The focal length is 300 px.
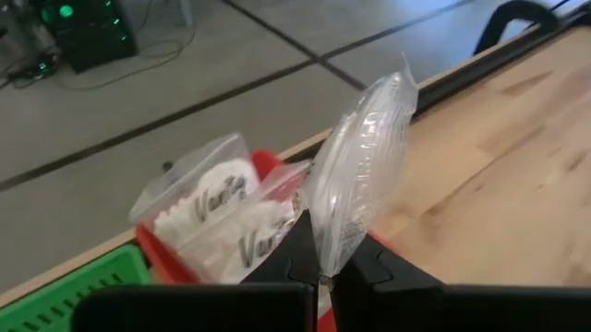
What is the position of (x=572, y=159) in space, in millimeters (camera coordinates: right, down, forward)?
(286, -10, 307)

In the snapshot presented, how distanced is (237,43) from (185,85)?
2.124 feet

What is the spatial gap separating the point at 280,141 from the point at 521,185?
1.36 meters

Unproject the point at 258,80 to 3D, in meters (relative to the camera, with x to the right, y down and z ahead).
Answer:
(-0.265, -0.594, 2.012)

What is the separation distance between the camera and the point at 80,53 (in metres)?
2.13

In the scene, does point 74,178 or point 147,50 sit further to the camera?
point 147,50

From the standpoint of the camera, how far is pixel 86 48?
2131mm

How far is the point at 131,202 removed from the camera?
4.500 feet

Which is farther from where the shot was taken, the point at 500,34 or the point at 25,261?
the point at 25,261

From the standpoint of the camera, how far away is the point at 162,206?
0.18 metres

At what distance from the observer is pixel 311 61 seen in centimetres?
216.2

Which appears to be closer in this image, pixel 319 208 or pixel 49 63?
pixel 319 208

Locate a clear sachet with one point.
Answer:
(355, 180)

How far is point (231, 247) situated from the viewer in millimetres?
170

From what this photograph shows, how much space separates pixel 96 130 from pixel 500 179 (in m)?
2.01

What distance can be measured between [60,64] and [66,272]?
2733 mm

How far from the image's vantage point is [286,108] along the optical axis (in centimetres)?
179.2

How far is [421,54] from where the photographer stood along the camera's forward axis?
216.5 cm
